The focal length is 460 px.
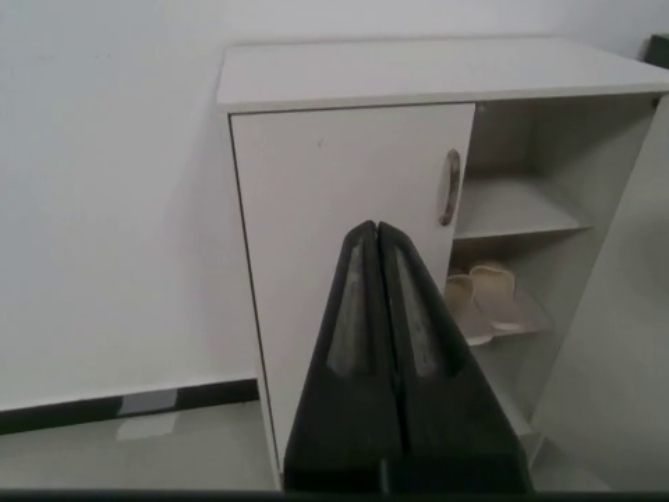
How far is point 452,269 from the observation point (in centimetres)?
85.9

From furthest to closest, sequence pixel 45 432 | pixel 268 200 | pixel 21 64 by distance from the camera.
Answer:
pixel 45 432, pixel 21 64, pixel 268 200

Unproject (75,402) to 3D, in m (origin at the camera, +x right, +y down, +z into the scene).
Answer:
(-0.565, 0.331, 0.991)

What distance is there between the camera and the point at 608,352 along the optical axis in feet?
2.27

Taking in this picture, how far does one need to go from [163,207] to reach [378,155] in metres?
0.44

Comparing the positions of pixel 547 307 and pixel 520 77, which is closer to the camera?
pixel 520 77

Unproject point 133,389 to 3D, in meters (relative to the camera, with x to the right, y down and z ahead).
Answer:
(-0.447, 0.308, 1.008)

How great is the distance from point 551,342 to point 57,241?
875 millimetres

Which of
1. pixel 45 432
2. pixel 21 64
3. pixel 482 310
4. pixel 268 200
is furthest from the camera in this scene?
pixel 45 432

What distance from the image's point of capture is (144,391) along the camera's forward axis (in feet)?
3.32

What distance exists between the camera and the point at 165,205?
0.78 m

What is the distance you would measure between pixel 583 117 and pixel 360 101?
416 millimetres

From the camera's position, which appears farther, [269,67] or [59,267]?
[59,267]

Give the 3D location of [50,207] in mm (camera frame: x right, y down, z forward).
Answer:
(-461, -71, 742)

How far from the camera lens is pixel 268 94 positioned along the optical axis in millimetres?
457

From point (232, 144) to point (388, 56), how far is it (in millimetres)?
273

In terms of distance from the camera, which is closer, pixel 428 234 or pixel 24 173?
pixel 428 234

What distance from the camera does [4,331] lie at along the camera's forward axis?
2.829 ft

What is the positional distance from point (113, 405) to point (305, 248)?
74.5cm

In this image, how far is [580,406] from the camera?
0.77 m

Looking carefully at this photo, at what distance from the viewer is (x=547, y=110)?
29.51 inches

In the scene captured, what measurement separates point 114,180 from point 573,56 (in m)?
0.71

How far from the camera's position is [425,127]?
0.48 m
